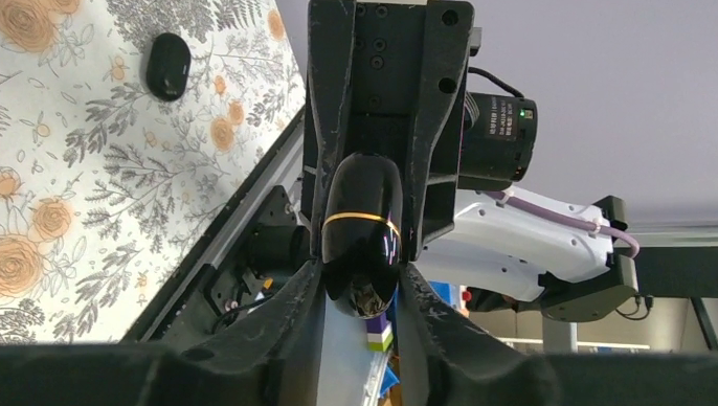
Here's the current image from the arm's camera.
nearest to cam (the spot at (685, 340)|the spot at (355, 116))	spot at (355, 116)
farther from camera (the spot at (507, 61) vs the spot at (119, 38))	spot at (507, 61)
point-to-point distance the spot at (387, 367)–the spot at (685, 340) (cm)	420
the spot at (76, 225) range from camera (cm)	35
